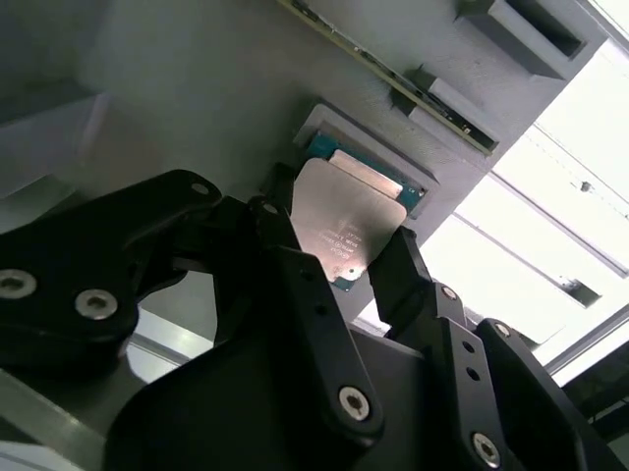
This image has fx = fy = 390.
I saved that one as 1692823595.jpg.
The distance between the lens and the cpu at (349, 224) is 14 cm.
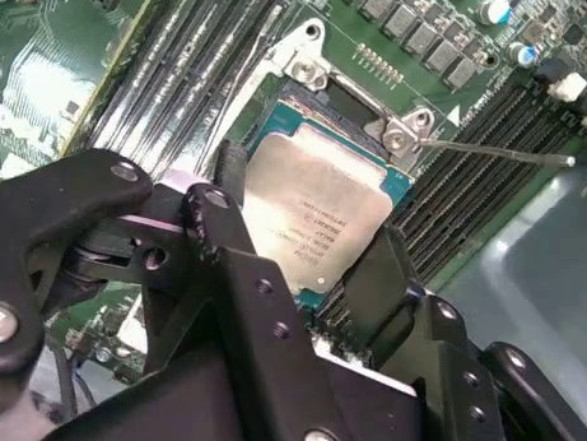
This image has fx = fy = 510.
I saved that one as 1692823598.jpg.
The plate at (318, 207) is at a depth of 14 cm.
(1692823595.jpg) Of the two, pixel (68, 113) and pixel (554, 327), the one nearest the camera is pixel (68, 113).
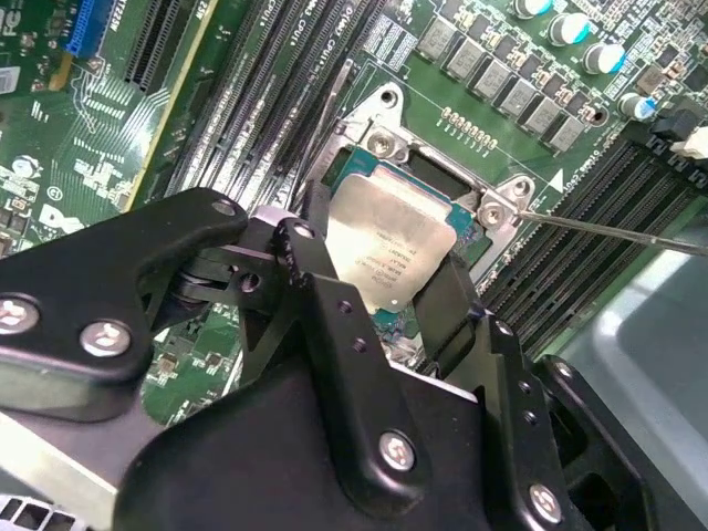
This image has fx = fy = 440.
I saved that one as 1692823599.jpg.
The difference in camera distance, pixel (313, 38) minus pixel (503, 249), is -3 cm.
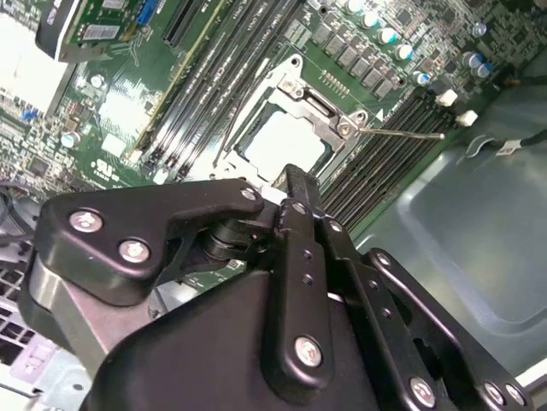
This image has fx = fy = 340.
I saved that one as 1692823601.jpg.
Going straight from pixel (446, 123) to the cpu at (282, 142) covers 11 cm.
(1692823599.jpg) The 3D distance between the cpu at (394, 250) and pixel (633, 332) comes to 10 cm.
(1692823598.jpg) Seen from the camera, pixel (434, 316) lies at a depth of 12 cm.
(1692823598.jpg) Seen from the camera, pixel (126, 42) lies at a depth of 16 cm.
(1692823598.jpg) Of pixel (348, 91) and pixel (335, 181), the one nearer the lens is pixel (335, 181).
